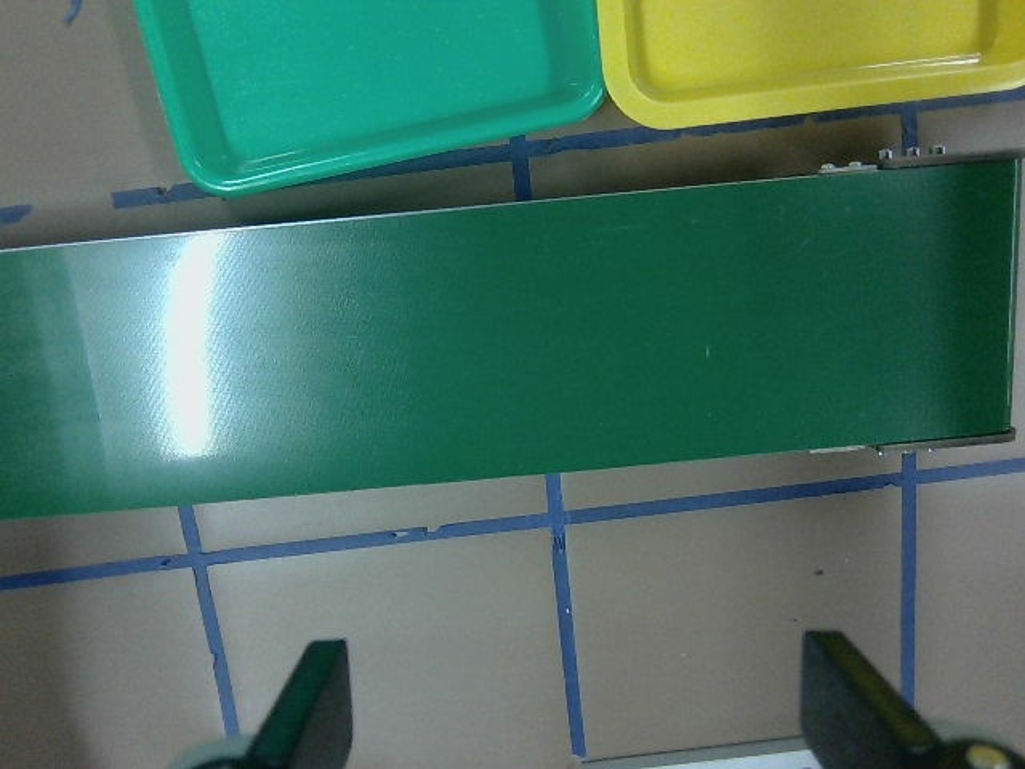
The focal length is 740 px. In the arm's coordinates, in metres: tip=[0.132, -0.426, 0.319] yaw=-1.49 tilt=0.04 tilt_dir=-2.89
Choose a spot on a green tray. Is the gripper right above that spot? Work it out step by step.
Green tray: at (282, 95)
Spot straight below the gripper: (535, 420)
Error right in the image ~ -0.143 m
Error up in the image ~ 0.187 m
Image right, in the arm's axes = (cos(yaw), sin(yaw)) = (cos(-1.49), sin(-1.49)) = (0.081, -0.997)
Image up, in the arm's axes = (-sin(yaw), cos(yaw)) = (0.997, 0.081)
Move = error right * image right + error up * image up = -0.143 * (0.081, -0.997) + 0.187 * (0.997, 0.081) = (0.175, 0.158) m
Target = tip + move = (0.132, -0.426) + (0.175, 0.158) = (0.307, -0.268) m
Distance to move = sqrt(0.175**2 + 0.158**2) = 0.236 m
Lined up (within 0.02 m)? 0.236 >= 0.02, so no
